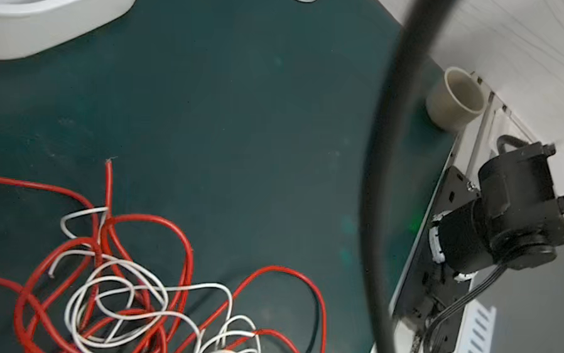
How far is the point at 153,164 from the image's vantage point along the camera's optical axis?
1.118ft

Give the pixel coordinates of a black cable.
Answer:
(380,184)

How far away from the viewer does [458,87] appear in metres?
0.49

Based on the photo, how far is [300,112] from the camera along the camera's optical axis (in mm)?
419

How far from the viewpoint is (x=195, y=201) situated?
0.34m

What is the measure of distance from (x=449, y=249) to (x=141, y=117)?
29.0 cm

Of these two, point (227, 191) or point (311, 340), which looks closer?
point (311, 340)

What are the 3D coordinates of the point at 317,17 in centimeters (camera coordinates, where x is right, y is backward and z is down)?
(4.4, -48.7, -17.3)

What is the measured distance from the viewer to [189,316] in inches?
12.16

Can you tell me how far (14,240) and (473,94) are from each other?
450 mm

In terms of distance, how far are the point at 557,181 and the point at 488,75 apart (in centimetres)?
33.9

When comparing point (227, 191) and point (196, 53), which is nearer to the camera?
point (227, 191)

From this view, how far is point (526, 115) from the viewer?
1.949ft

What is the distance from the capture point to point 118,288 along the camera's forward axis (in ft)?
0.98

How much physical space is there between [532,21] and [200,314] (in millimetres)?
523

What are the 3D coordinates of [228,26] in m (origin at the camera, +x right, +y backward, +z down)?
(-0.046, -0.424, -0.136)

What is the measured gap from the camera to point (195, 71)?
1.271 ft

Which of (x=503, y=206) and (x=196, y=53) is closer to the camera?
(x=503, y=206)
